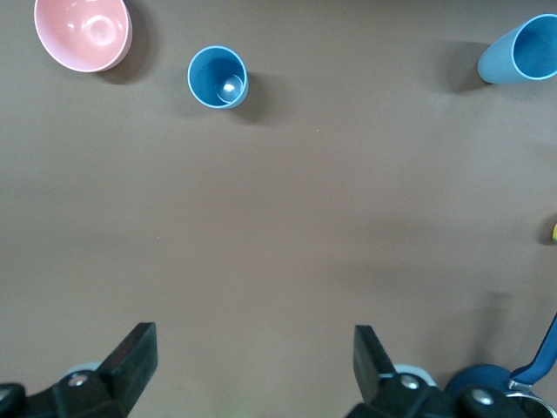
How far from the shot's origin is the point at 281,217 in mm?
592

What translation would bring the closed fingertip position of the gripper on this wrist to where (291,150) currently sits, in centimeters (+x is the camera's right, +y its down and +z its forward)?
(2.8, -16.1, 40.3)

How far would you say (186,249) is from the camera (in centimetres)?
61.0

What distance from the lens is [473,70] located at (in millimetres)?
533

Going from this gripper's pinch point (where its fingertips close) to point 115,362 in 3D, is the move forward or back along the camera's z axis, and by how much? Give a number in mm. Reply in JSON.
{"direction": "back", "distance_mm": 48}

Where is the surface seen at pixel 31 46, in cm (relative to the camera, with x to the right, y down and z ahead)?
(-40.2, -26.5, 54.0)

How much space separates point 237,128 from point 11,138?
0.39 meters

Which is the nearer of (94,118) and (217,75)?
(217,75)

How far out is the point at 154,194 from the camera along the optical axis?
589mm

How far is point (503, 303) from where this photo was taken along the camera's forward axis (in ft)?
2.03

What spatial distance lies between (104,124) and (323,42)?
1.267 feet

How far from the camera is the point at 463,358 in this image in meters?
0.65

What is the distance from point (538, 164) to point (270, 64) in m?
0.48

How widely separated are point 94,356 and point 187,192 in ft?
1.29

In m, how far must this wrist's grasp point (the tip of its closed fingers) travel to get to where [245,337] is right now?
0.52

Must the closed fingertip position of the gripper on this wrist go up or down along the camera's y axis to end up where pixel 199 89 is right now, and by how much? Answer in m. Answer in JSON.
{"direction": "up", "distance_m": 0.233}

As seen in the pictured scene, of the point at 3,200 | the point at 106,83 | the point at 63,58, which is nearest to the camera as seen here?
the point at 63,58

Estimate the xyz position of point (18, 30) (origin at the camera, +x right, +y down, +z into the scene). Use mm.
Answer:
(-418, -288, 535)

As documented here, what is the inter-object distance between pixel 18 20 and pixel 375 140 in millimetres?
603

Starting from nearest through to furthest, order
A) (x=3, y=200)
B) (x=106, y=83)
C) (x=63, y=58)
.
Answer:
(x=63, y=58)
(x=106, y=83)
(x=3, y=200)

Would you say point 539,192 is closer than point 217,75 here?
No

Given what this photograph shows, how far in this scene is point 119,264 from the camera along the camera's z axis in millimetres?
619

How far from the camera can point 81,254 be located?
0.62 m

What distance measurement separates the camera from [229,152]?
0.57 m

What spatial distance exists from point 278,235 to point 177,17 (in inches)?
15.31

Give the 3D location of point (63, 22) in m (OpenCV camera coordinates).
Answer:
(-0.328, -0.285, 0.505)

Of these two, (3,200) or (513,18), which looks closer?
(513,18)
